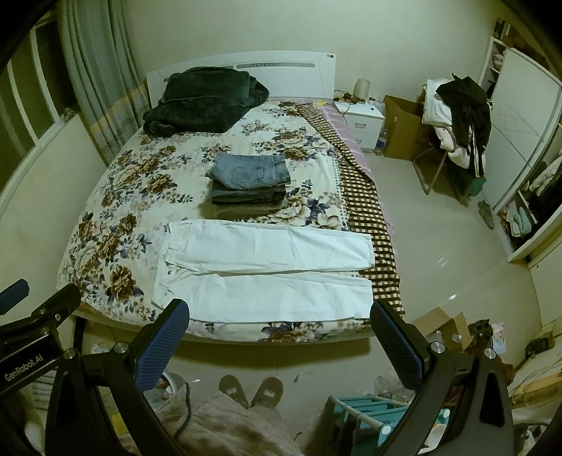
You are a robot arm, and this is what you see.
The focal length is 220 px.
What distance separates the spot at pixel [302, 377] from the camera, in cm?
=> 96 cm
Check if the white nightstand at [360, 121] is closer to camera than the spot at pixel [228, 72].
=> no
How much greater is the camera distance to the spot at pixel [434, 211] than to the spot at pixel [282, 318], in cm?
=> 91 cm
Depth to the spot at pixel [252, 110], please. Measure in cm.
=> 151 cm
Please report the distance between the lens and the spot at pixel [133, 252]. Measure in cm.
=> 80 cm
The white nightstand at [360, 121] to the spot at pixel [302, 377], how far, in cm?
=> 205 cm
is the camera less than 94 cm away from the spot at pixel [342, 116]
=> no
